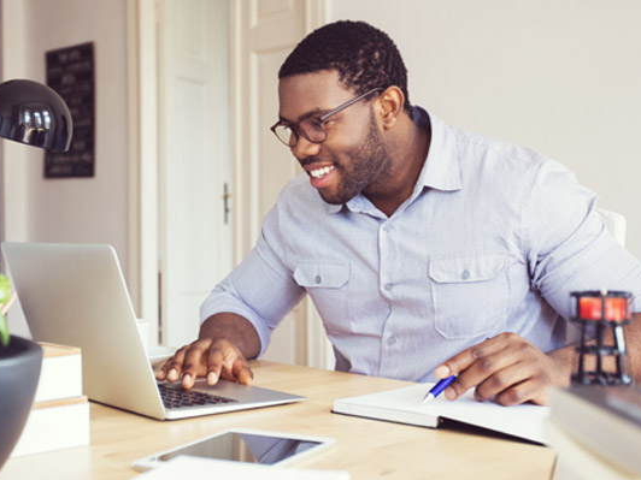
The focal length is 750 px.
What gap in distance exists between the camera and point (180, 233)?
12.6 feet

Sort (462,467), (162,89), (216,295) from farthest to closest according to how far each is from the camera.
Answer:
(162,89)
(216,295)
(462,467)

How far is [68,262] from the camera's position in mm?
955

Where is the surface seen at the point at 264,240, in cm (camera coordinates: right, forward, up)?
(-13, 171, 0)

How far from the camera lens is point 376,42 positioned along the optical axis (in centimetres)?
158

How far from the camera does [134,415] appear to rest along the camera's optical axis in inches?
38.8

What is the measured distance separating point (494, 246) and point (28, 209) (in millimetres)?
3743

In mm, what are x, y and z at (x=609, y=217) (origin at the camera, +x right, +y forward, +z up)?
(579, 1494, 46)

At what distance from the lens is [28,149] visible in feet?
14.6

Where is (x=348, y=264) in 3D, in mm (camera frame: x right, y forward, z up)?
(58, 1522, -49)

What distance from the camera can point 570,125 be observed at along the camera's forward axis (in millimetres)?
2108

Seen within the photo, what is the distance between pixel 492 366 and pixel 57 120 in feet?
2.85

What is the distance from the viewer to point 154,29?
12.2ft

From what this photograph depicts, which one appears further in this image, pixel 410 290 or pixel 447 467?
pixel 410 290

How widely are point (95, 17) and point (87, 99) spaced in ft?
1.43

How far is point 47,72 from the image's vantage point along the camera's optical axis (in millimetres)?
4337

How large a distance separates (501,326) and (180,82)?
111 inches

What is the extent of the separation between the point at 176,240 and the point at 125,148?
53 centimetres

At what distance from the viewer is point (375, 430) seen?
0.90 m

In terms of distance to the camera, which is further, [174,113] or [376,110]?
[174,113]

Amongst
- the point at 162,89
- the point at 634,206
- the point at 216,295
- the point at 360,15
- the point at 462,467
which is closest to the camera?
the point at 462,467

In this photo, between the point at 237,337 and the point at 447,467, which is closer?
the point at 447,467

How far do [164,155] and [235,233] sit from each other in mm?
740
